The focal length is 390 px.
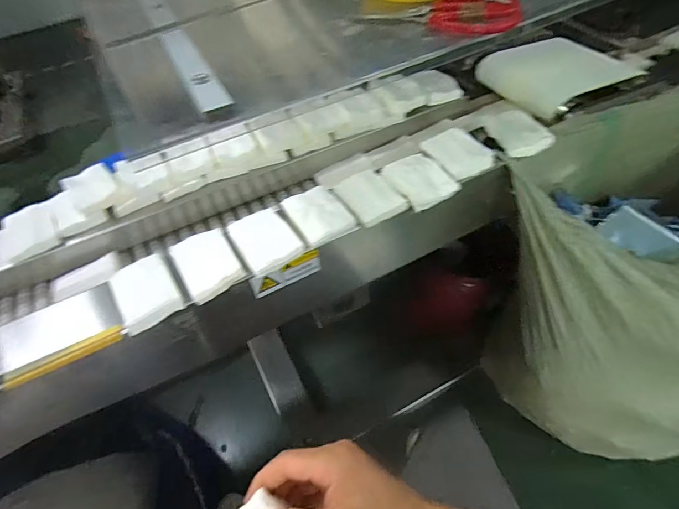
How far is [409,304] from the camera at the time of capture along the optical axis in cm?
134.9

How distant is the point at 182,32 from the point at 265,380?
1008 millimetres

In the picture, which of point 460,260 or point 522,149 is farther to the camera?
point 460,260

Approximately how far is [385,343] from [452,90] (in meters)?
0.86

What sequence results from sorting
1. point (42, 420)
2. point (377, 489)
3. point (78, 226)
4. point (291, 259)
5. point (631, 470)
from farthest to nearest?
point (631, 470)
point (42, 420)
point (78, 226)
point (291, 259)
point (377, 489)

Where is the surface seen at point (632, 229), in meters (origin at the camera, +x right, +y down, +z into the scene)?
(0.604, -0.052, 0.839)

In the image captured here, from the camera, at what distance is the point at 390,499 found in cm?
30.3

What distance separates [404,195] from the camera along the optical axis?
1.927 ft

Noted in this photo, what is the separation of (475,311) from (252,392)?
78.3 centimetres

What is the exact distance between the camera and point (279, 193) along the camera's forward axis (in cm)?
72.4

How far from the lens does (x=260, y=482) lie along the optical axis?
32.5cm

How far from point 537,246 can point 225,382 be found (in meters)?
1.03

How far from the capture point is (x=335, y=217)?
0.54 metres

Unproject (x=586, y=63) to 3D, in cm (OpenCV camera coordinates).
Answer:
(48.8, -37.8, 79.8)

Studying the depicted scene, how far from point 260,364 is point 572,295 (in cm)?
90.2

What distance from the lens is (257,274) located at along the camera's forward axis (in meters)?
0.52

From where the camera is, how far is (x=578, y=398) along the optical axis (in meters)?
0.91

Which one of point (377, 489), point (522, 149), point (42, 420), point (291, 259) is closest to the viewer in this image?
point (377, 489)

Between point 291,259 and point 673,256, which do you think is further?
point 673,256

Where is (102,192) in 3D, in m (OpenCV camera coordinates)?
(-0.385, -0.101, 0.609)

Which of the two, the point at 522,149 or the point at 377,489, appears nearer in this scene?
the point at 377,489

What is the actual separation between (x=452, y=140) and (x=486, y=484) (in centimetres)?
54.8

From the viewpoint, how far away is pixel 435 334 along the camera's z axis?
1.34 meters
